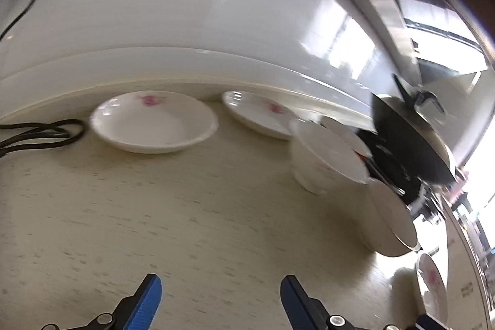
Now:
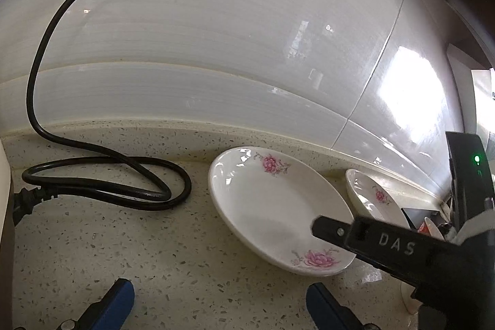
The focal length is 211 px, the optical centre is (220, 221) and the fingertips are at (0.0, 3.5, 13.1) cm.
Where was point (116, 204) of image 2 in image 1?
[38, 149]
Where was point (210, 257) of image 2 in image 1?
[93, 160]
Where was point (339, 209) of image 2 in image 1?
[205, 118]
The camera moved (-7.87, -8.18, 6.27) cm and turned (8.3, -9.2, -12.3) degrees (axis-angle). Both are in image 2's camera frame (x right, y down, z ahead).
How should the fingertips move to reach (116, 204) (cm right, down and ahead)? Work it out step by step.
Same point in image 1: (38, 149)
Lens distortion: too large to triangulate
Depth: about 13.4 cm
Right of the camera: about -7.2 cm
Down from the camera: about -1.2 cm
From the fingertips = (right, down, depth) - fingertips = (-7.2, -1.2, 13.4) - (0.0, 3.5, 13.1) = (-7.2, -4.7, 0.3) cm
Would closing now pinch that exact spot? no
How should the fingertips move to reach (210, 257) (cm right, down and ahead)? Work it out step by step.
Same point in image 1: (93, 160)
Lens distortion: too large to triangulate
Depth: about 14.2 cm
Right of the camera = (x - centre x) * depth / focal length = (210 - 220) * 14.2 / 211 = -0.7 cm
Down from the camera = (y - centre y) * depth / focal length = (257 - 221) * 14.2 / 211 = 2.4 cm
From the fingertips = (right, down, depth) - fingertips = (-0.7, 2.4, 14.2) - (0.0, 3.5, 13.1) = (-0.7, -1.1, 1.1) cm
Would closing now pinch that exact spot? maybe
